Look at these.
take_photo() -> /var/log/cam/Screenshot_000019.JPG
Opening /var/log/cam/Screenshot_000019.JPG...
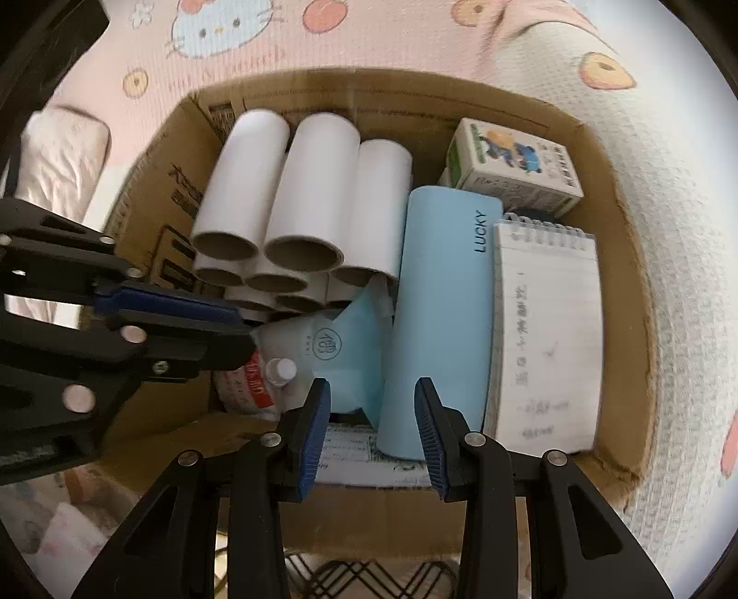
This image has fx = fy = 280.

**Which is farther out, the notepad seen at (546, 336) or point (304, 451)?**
notepad seen at (546, 336)

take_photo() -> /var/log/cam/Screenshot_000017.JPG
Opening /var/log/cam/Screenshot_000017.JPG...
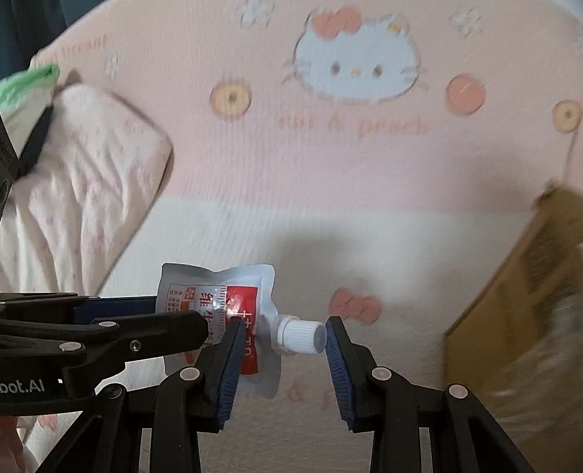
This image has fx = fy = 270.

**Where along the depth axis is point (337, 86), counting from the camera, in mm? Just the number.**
289

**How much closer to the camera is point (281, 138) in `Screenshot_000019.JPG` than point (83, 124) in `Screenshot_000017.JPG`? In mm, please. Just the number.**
158

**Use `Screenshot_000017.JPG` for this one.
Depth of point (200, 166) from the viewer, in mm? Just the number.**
430

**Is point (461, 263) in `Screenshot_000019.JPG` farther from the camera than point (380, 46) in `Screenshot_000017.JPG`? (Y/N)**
N

